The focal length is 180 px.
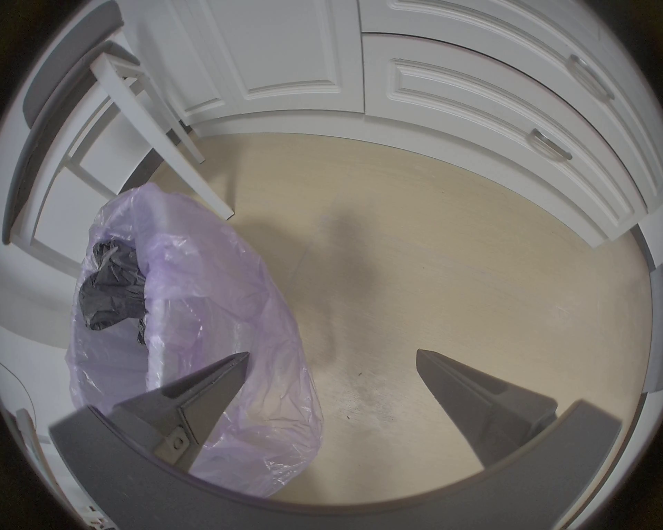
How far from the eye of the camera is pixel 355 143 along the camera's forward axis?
1.355 feet

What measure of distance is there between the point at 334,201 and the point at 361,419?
0.392m

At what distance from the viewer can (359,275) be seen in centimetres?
29.7

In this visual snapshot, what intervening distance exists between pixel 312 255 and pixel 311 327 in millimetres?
127

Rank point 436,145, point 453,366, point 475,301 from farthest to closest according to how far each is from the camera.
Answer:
point 436,145 > point 475,301 > point 453,366

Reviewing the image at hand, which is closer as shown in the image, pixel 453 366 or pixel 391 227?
pixel 453 366

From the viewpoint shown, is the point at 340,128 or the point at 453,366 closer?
the point at 453,366

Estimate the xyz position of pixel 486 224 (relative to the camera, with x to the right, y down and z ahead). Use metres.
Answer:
(0.318, -0.085, 0.292)

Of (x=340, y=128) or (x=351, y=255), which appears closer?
(x=351, y=255)

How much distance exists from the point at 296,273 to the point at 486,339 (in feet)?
1.147

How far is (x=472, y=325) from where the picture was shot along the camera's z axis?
9.37 inches

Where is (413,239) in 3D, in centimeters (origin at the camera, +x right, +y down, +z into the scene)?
(14.8, -4.7, 30.5)

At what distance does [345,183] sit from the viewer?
37.0 centimetres

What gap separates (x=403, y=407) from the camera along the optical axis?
21.5 centimetres

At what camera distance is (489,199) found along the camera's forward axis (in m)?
0.308

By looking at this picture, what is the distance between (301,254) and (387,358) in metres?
0.228

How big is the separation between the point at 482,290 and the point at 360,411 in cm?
28.4

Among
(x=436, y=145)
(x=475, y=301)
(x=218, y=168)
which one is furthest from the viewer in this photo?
(x=218, y=168)

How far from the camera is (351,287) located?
0.960ft

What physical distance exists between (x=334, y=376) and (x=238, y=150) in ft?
2.236

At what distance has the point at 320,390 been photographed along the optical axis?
9.57 inches

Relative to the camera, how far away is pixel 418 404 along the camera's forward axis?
0.212 meters

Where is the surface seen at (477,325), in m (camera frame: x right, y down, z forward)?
(0.242, 0.100, 0.236)
